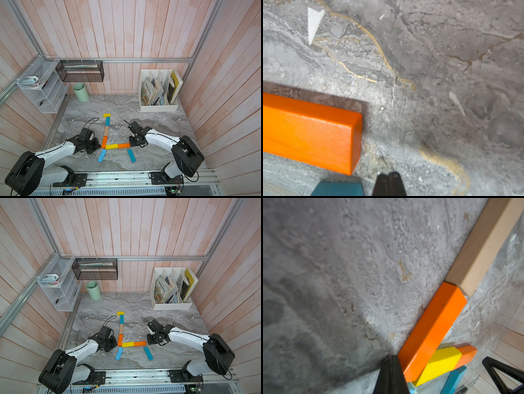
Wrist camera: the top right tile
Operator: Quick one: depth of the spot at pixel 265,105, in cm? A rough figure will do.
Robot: Around 12 cm.
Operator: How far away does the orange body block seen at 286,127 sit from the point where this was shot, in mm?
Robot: That's 121 mm.
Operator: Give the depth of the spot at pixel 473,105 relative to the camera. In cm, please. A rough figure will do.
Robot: About 11 cm from the camera.
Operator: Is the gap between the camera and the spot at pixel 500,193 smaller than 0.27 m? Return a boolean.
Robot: true
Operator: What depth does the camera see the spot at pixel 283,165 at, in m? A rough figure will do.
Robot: The depth is 0.15 m.
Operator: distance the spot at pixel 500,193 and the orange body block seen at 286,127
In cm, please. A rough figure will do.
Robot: That's roughly 12 cm.
